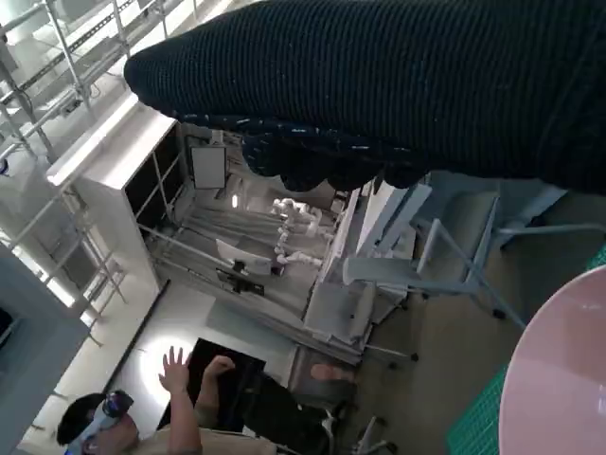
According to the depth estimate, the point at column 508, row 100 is 2.8 inches from the camera.
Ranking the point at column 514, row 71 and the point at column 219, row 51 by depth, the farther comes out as the point at column 219, row 51.
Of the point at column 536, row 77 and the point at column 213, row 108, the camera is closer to the point at column 536, row 77.
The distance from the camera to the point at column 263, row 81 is 3.5 inches.
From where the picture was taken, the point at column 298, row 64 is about 3.3 inches away.
